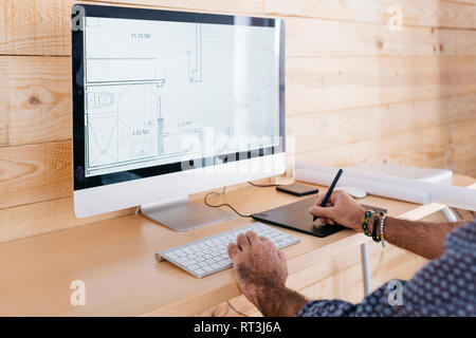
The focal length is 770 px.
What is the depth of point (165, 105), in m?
1.506
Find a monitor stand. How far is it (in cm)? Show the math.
Pixel: (184, 214)
Endpoints: (141, 210), (234, 217)
Apparent size = sqrt((234 - 141)**2 + (217 - 210)**2) = 93 px
Actual size ~ 19.3 cm
Distance = focal length * actual size / apparent size = 770 * 19.3 / 93 = 159.8 cm
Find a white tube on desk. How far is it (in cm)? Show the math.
Pixel: (366, 186)
Endpoints: (296, 172), (431, 199)
Apparent size = sqrt((431 - 296)**2 + (199 - 172)**2) = 138 px
Actual size ~ 30.6 cm
Distance = focal length * actual size / apparent size = 770 * 30.6 / 138 = 170.7 cm
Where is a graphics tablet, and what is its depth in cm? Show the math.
Pixel: (300, 218)
Endpoints: (253, 216), (386, 210)
Apparent size = sqrt((386 - 253)**2 + (216 - 210)**2) = 133 px
Actual size ~ 27.1 cm
Distance = focal length * actual size / apparent size = 770 * 27.1 / 133 = 156.9 cm
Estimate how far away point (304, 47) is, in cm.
200.0
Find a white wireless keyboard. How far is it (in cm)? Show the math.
Pixel: (218, 249)
Endpoints: (158, 261), (296, 238)
Apparent size = sqrt((296 - 158)**2 + (261 - 238)**2) = 140 px
Actual size ~ 24.8 cm
Distance = focal length * actual size / apparent size = 770 * 24.8 / 140 = 136.4 cm
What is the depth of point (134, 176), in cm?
148.1
